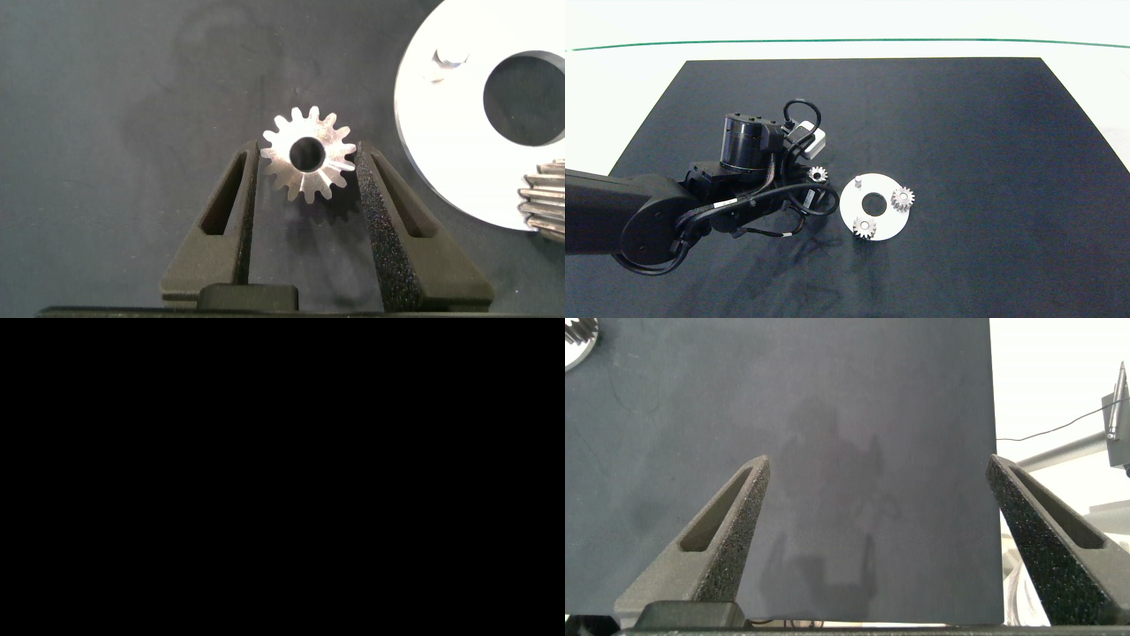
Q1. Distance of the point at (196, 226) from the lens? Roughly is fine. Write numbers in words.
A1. Eight centimetres

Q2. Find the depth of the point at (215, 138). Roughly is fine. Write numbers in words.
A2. Seventeen centimetres

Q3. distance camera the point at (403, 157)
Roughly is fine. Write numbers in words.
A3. Sixteen centimetres

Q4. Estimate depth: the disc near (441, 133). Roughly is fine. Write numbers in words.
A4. Fifteen centimetres

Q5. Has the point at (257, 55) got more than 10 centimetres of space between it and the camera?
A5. Yes

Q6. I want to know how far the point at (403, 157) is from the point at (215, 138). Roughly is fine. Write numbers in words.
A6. Eleven centimetres

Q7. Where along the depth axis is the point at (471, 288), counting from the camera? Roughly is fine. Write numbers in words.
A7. Six centimetres

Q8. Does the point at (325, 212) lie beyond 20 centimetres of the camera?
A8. No

